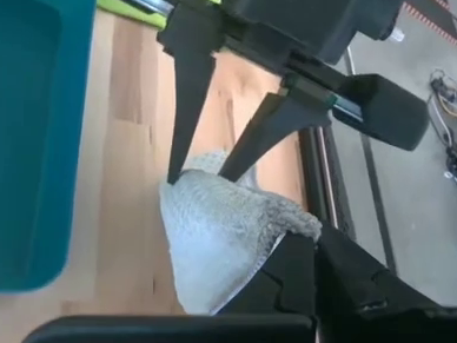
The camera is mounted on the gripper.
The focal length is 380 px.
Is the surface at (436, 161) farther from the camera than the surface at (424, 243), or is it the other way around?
The surface at (436, 161).
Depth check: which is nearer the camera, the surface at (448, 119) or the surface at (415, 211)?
The surface at (415, 211).
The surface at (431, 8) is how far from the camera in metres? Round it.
3.5 metres.
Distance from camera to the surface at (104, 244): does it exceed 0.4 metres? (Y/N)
N.
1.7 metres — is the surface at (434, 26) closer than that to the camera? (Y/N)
N.
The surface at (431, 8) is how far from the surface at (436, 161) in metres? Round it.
1.9 metres.
